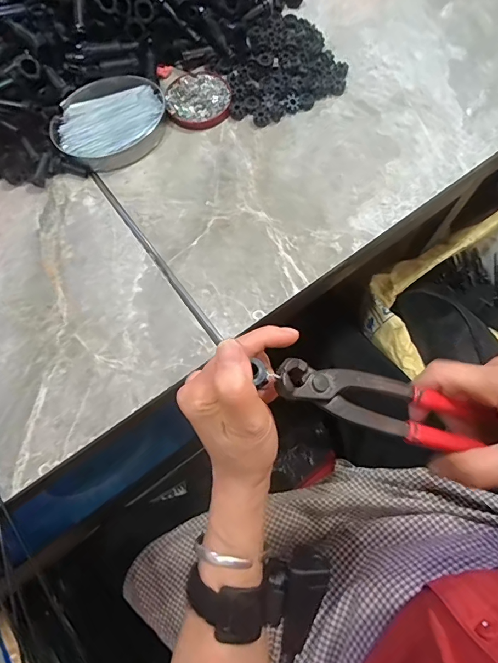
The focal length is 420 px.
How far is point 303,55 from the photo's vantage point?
518mm

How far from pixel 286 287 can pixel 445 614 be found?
0.961 feet

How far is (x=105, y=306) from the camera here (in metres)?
0.43

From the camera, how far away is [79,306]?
0.43 meters

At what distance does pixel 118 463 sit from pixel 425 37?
3.474 feet

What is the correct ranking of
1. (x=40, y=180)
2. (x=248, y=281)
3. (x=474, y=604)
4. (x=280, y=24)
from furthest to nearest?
(x=280, y=24) > (x=40, y=180) > (x=248, y=281) > (x=474, y=604)

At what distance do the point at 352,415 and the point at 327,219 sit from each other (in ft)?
0.85

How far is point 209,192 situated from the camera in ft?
1.55

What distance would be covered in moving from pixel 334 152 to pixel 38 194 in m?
0.35

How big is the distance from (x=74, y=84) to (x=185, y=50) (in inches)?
5.64

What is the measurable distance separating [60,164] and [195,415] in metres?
0.38

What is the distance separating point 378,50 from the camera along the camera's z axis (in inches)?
21.16

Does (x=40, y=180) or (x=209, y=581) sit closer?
(x=209, y=581)

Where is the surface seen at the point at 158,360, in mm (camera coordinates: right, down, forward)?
(-89, 29, 407)

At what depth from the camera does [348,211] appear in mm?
456

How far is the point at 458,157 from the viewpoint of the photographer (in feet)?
1.55

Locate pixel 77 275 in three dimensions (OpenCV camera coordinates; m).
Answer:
(-0.182, -0.059, 0.440)

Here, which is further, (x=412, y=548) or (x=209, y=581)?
(x=412, y=548)

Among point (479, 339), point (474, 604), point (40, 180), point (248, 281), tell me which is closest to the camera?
point (474, 604)

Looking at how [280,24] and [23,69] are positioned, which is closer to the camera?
[23,69]

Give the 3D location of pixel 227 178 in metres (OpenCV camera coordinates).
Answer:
(-0.024, -0.176, 0.478)

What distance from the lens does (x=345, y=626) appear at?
42.1 cm

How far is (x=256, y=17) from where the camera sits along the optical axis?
546 mm
